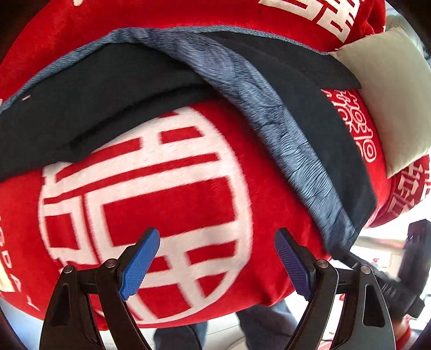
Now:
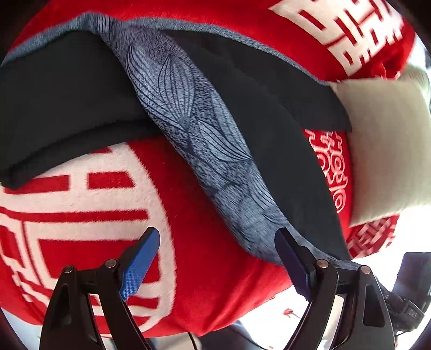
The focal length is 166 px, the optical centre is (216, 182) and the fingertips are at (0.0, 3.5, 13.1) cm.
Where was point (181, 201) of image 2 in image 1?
[245, 142]
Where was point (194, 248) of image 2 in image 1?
[264, 182]
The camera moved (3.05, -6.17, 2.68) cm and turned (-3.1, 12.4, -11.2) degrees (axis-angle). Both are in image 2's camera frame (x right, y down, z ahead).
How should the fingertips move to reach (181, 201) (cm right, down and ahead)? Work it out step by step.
In image 1: (245, 142)
Lens distortion: small
Corrected for the turn = (245, 142) rotated by (3.1, -12.4, 11.2) degrees = (217, 136)
Disparity in y = 136 − 201 = -65 px
Pixels from centre = 136 − 182 = -46 px
Depth = (focal length × move down − pixels from centre × move ahead) ÷ disparity = (166 × (-6.17) − (-46) × 2.68) ÷ (-65) = (-1024.22 − (-123.28)) ÷ (-65) = -900.94 ÷ (-65) = 13.9 cm
Right of the camera = (x − centre x) × depth ÷ focal length = (181 − 216) × 13.9 ÷ 166 = -2.9 cm
Down from the camera = (y − centre y) × depth ÷ focal length = (201 − 182) × 13.9 ÷ 166 = 1.6 cm
Offset = (right, down, depth) − fingertips = (-2.9, 1.6, 13.9) − (0.0, 3.5, 13.1) = (-2.9, -1.9, 0.8) cm
Between the fingers? maybe
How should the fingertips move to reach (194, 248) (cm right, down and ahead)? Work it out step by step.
In image 1: (264, 182)
Lens distortion: small
Corrected for the turn = (264, 182) rotated by (3.1, -12.4, 11.2) degrees = (227, 179)
Disparity in y = 179 − 248 = -69 px
Pixels from centre = 179 − 182 = -3 px
Depth = (focal length × move down − pixels from centre × move ahead) ÷ disparity = (166 × (-6.17) − (-3) × 2.68) ÷ (-69) = (-1024.22 − (-8.04)) ÷ (-69) = -1016.18 ÷ (-69) = 14.7 cm
Right of the camera ≈ -2.0 cm
Down from the camera ≈ 6.1 cm
Offset = (right, down, depth) − fingertips = (-2.0, 6.1, 14.7) − (0.0, 3.5, 13.1) = (-2.0, 2.6, 1.6) cm
Between the fingers? no
